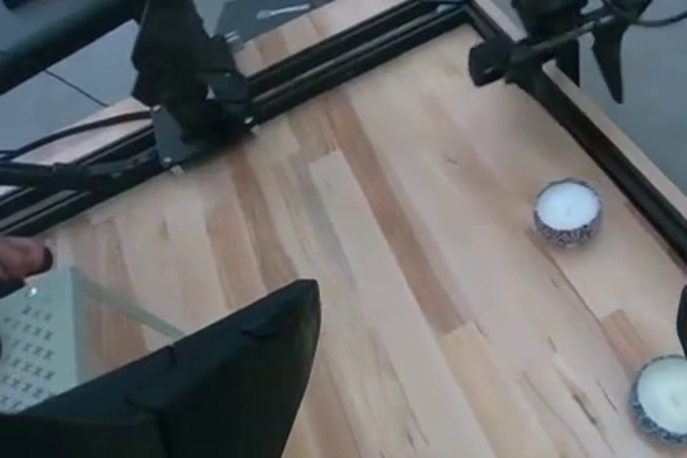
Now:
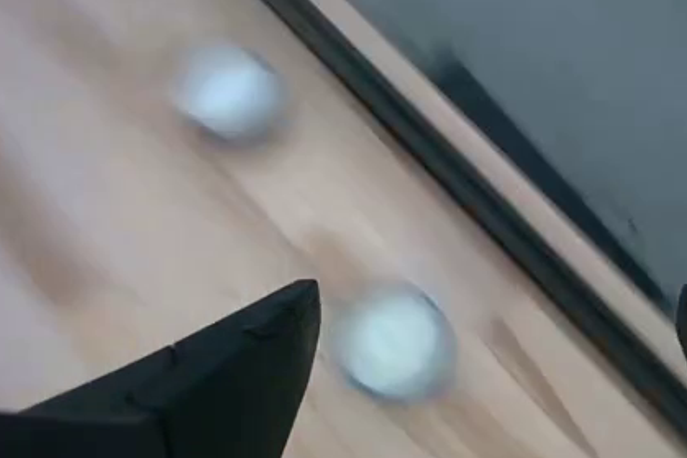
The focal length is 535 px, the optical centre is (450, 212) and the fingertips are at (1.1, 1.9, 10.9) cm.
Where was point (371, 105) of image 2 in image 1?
[659, 225]
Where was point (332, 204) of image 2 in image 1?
[629, 294]
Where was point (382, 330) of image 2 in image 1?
[668, 390]
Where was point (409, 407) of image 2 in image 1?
[677, 456]
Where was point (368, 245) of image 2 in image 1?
[655, 328]
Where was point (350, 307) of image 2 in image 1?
[638, 372]
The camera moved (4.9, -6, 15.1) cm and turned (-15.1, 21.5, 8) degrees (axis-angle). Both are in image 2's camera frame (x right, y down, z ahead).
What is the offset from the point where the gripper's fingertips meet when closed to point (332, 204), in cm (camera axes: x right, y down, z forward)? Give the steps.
Same point in image 1: (629, 294)
Lens distortion: small
Corrected for the turn = (629, 294) rotated by (15.1, -21.5, -8) degrees = (421, 140)
Parallax in x = 421 - 332 = 89 px
Pixels from centre = 421 - 450 = -29 px
Depth = (focal length * move right - pixels from centre * move ahead) / parallax = (535 * 4.9 - (-29) * 15.1) / 89 = (2621.5 - (-437.9)) / 89 = 3059.4 / 89 = 34.4 cm
Right of the camera = (x - centre x) * depth / focal length = (332 - 450) * 34.4 / 535 = -7.6 cm
Down from the camera = (y - centre y) * depth / focal length = (204 - 212) * 34.4 / 535 = -0.5 cm
Offset = (right, down, depth) - fingertips = (-7.6, -0.5, 34.4) - (1.1, 1.9, 10.9) = (-8.7, -2.4, 23.5) cm
Between the fingers? no
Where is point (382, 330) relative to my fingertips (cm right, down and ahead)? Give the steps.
Same point in image 1: (668, 390)
Lens distortion: small
Corrected for the turn = (668, 390) rotated by (15.1, -21.5, -8) degrees = (462, 219)
Parallax in y = 219 - 330 = -111 px
Pixels from centre = 219 - 212 = 7 px
Depth = (focal length * move down - pixels from centre * move ahead) / parallax = (535 * (-6) - 7 * 15.1) / (-111) = (-3210 - 105.7) / (-111) = -3315.7 / (-111) = 29.9 cm
Right of the camera = (x - centre x) * depth / focal length = (382 - 450) * 29.9 / 535 = -3.8 cm
Down from the camera = (y - centre y) * depth / focal length = (330 - 212) * 29.9 / 535 = 6.6 cm
Offset = (right, down, depth) - fingertips = (-3.8, 6.6, 29.9) - (1.1, 1.9, 10.9) = (-4.9, 4.7, 19.0) cm
Between the fingers? no
